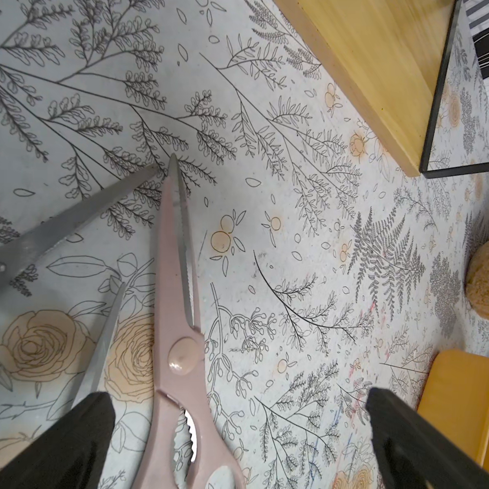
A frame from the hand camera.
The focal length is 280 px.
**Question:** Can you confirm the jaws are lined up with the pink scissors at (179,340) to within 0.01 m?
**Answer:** no

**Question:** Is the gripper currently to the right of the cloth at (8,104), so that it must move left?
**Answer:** yes

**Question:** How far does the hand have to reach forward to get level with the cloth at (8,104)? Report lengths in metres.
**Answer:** approx. 0.043 m

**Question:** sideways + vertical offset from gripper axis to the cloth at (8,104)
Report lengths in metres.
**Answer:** left 0.078 m, up 0.086 m

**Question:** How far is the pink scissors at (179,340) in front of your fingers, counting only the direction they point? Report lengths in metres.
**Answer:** approx. 0.035 m

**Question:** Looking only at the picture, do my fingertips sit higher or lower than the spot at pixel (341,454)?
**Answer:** higher

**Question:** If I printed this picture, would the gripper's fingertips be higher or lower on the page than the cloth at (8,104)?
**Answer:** lower

